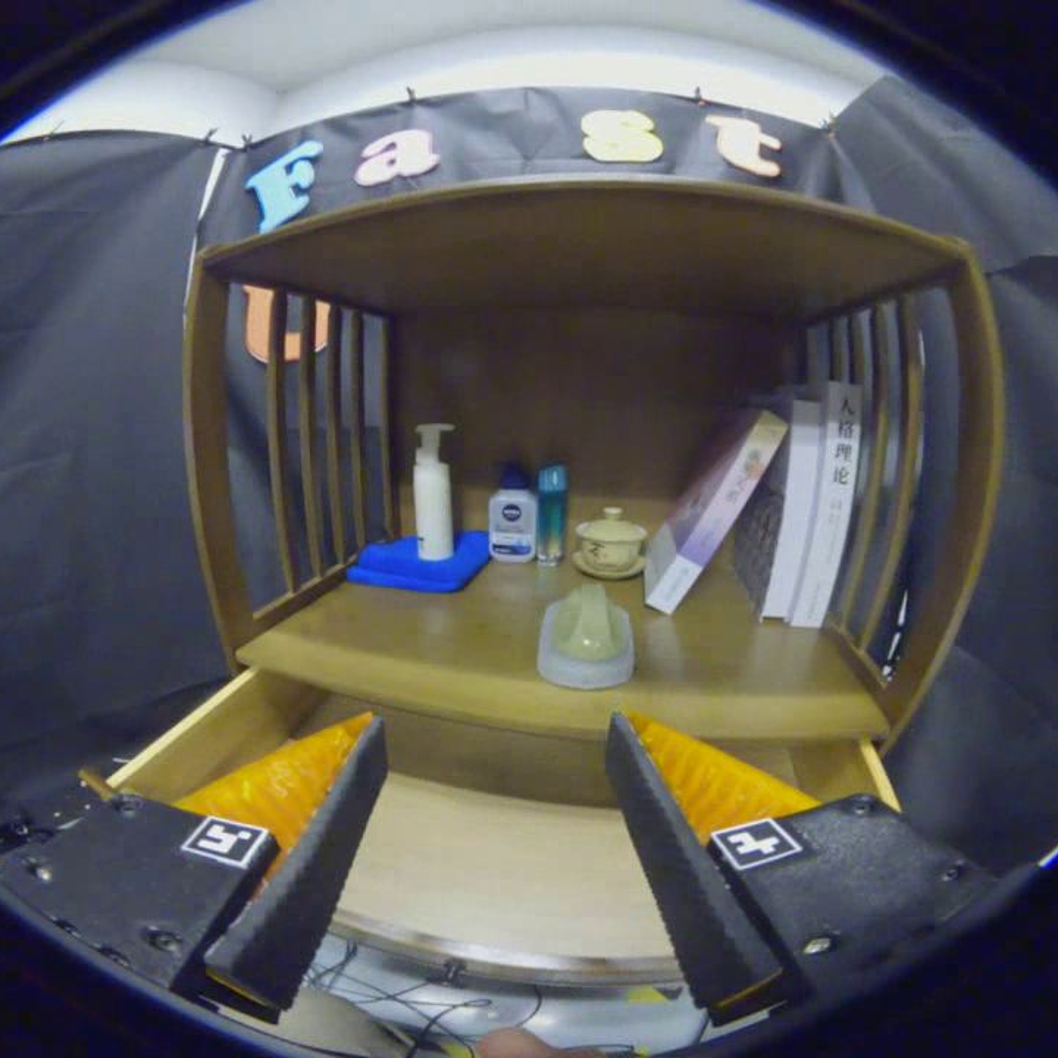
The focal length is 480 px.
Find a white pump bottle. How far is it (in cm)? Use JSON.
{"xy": [432, 472], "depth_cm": 54.9}
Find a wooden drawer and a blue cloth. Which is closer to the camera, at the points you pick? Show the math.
Wooden drawer: pixel (497, 879), depth ~ 26.6 cm
Blue cloth: pixel (387, 567), depth ~ 52.8 cm
Compare the depths: 26.6 < 52.8
Closer: wooden drawer
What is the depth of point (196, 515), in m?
0.318
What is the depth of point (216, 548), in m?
0.337
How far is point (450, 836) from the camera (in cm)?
30.7
